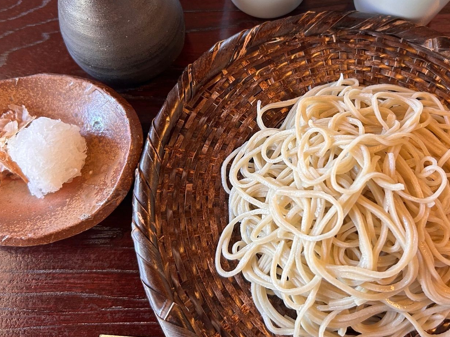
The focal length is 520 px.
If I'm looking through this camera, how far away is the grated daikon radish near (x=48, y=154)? 29.4cm
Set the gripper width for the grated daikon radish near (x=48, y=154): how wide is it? 4.5cm
